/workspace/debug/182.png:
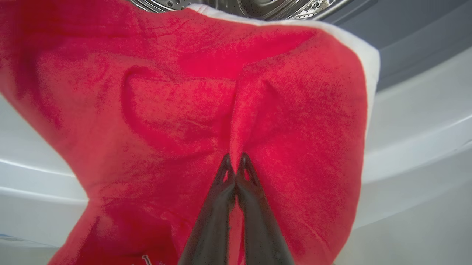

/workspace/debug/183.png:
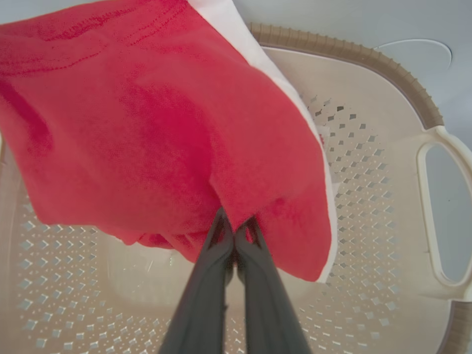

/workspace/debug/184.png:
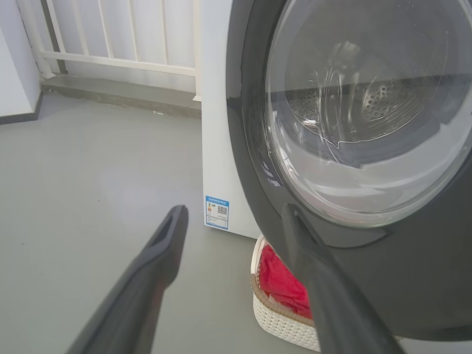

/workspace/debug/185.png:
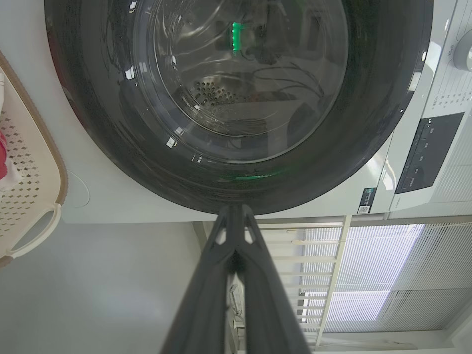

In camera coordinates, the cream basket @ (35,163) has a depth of 411 millimetres.
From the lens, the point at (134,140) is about 377 millimetres away.
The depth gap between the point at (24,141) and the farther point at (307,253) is 1411 millimetres.
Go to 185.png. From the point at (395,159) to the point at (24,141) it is 649 millimetres.
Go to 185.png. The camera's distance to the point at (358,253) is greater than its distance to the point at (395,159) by 1222 millimetres.
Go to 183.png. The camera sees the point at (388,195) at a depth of 174 millimetres.
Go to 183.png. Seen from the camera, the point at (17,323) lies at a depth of 162 millimetres.
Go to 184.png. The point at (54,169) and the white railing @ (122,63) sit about 806 millimetres from each other.
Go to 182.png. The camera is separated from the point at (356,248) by 348 millimetres.
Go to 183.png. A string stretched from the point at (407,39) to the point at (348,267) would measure 188 millimetres.
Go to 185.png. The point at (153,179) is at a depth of 412 millimetres.
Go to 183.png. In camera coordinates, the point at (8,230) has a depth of 167 millimetres.
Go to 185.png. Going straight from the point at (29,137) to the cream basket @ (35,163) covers 48 millimetres.
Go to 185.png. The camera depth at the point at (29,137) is 391 millimetres.
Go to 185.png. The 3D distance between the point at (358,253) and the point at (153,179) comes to 1664 millimetres.
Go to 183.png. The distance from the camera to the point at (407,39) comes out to 182 millimetres.
